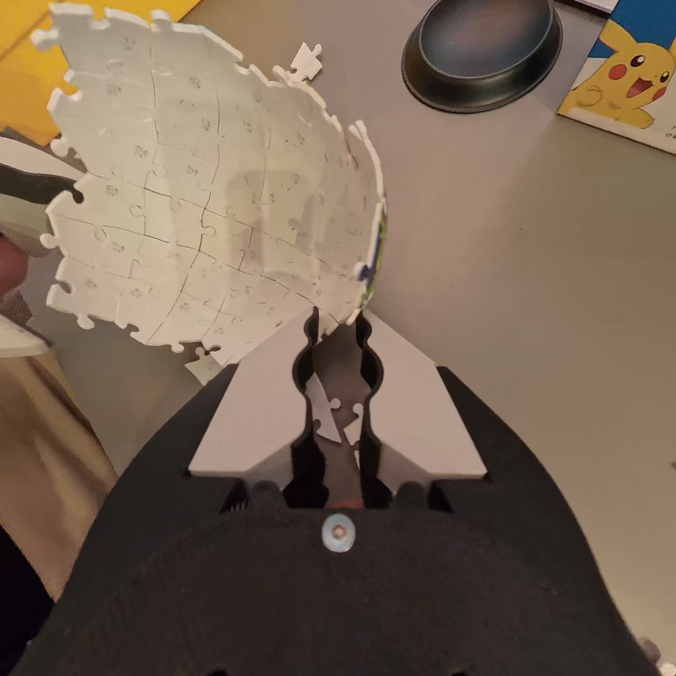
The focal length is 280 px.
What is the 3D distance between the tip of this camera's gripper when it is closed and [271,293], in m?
0.04

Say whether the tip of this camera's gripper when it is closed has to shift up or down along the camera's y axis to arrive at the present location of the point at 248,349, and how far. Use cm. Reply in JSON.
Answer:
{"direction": "down", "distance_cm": 2.1}

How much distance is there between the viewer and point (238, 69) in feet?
0.35

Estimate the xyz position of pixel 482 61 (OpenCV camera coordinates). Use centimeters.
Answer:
(8.3, -15.9, 16.3)

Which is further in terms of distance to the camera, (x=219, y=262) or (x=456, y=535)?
(x=219, y=262)

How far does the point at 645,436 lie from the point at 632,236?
0.318ft

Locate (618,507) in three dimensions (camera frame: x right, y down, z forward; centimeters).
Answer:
(12.3, 7.5, 12.5)

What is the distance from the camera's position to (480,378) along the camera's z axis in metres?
0.15

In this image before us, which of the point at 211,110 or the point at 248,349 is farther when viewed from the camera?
the point at 248,349

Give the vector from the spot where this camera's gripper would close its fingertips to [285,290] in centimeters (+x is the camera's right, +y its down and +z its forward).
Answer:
(-3.2, -1.3, 1.6)

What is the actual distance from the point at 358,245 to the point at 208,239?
0.283ft

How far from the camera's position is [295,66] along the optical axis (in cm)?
20.6

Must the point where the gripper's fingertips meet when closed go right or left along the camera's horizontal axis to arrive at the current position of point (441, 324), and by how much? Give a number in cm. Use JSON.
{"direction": "right", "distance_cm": 5.6}

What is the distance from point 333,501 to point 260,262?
13.8 centimetres

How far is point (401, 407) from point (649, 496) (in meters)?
0.14

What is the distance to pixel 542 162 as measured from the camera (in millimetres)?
158

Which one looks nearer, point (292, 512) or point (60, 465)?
point (292, 512)

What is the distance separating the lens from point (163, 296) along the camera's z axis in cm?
15.0

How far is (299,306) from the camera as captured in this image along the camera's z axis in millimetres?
167

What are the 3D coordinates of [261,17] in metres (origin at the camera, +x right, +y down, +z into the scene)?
(-0.061, -0.254, 0.225)

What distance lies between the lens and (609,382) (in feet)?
0.44

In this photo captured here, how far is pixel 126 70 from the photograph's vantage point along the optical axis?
10.4 centimetres

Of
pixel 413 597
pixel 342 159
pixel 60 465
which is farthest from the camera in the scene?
pixel 60 465

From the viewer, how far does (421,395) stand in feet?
0.27

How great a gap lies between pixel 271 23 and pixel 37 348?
0.925ft

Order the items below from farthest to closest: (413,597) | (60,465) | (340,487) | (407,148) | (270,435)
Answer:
1. (60,465)
2. (407,148)
3. (340,487)
4. (270,435)
5. (413,597)

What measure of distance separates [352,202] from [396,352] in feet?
0.21
